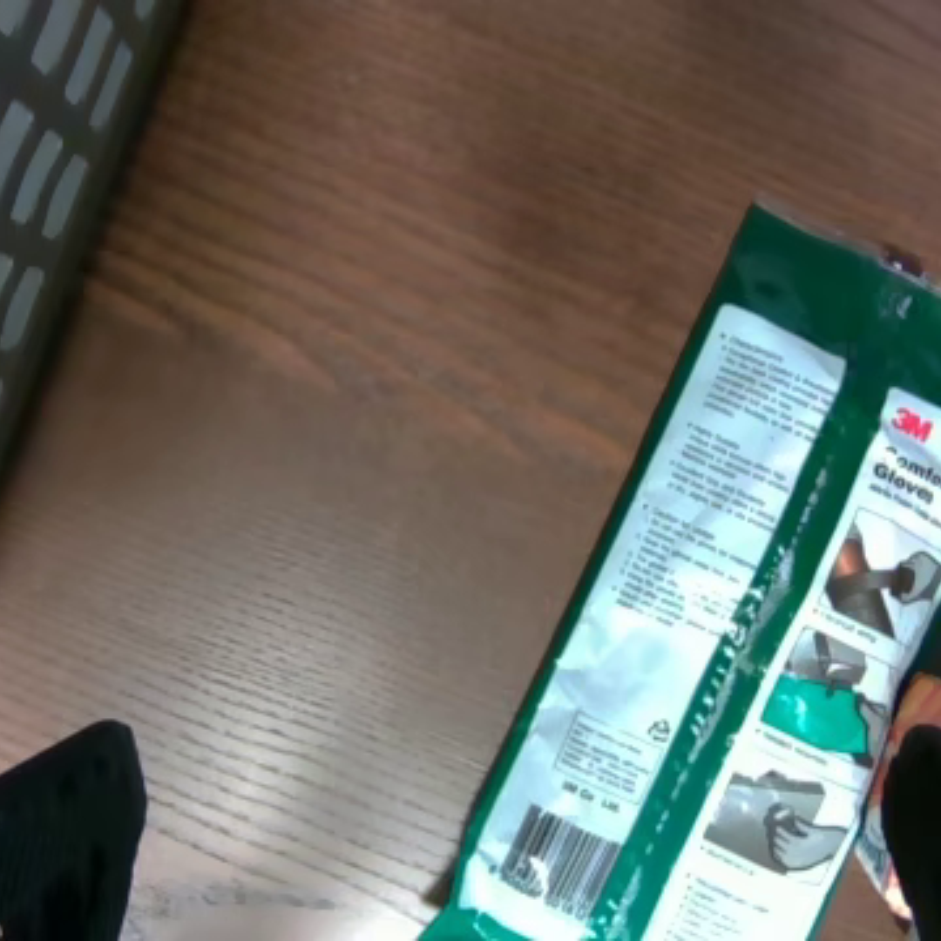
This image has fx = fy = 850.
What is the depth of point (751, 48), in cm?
31.6
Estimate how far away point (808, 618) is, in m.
0.307
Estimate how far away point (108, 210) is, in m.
0.304
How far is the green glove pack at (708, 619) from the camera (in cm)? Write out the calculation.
Real size ~ 12.2 cm
Edge pixels: (588, 565), (893, 703)
Size in the image = sqrt((893 - 588)**2 + (703 - 565)**2) = 335 px
Distance = focal length * real size / size in the image = 850 * 12.2 / 335 = 31.0 cm
